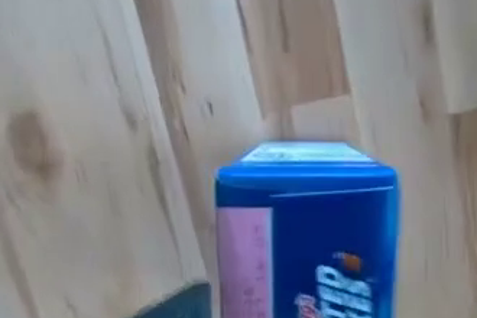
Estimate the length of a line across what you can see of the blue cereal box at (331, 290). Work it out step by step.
Physical size ≈ 4.1 cm
Endpoints: (221, 290), (392, 290)
Apparent size = 392 − 221 = 171 px
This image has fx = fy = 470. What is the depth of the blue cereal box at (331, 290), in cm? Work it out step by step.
Depth = focal length × physical size / apparent size = 470 × 4.1 / 171 = 11.3 cm
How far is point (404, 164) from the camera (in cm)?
22.8
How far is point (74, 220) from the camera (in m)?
0.23
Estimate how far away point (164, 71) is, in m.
0.21
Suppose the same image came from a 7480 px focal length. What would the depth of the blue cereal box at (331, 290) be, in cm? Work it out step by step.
Depth = focal length × physical size / apparent size = 7480 × 4.1 / 171 = 179.3 cm
